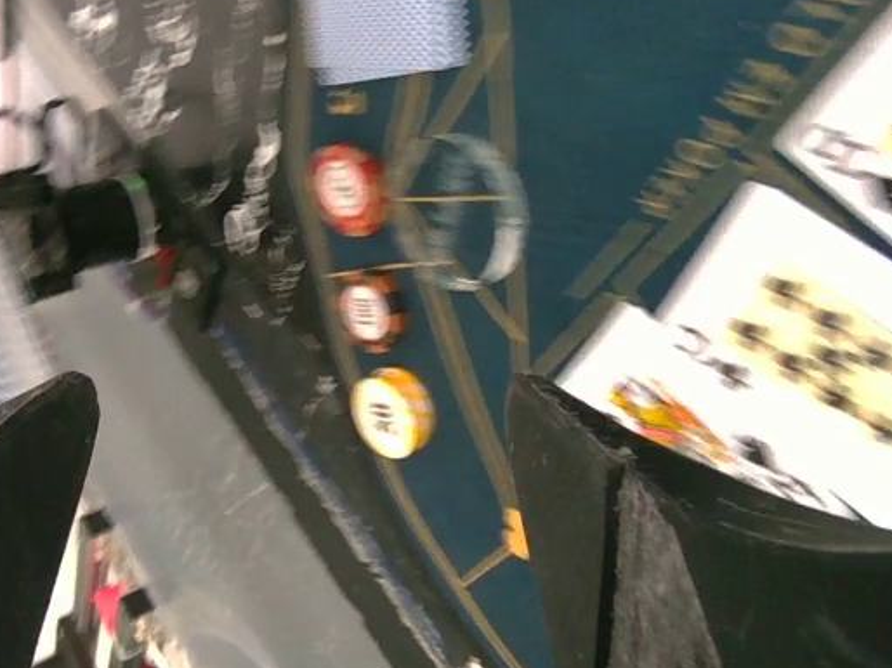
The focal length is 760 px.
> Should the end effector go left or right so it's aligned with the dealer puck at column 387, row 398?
right
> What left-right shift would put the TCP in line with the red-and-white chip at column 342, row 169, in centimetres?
Roughly 1.3 cm right for the red-and-white chip at column 342, row 169.
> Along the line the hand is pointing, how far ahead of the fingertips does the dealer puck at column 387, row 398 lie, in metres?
I'd say 0.111 m.
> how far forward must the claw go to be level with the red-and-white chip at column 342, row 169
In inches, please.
The red-and-white chip at column 342, row 169 is 7.2 in ahead.
